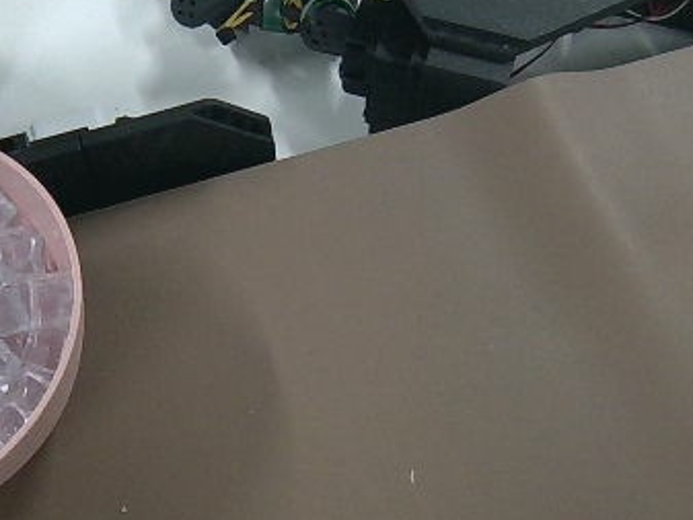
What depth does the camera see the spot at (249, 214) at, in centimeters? Maybe 55.0 cm.
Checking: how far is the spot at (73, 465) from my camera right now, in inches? Roughly 18.8 in.
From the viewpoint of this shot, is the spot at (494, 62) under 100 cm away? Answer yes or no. yes
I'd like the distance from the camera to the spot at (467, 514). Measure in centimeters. 47.3 cm.
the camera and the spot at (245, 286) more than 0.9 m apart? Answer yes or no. no
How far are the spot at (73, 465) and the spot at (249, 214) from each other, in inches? ~6.8 in
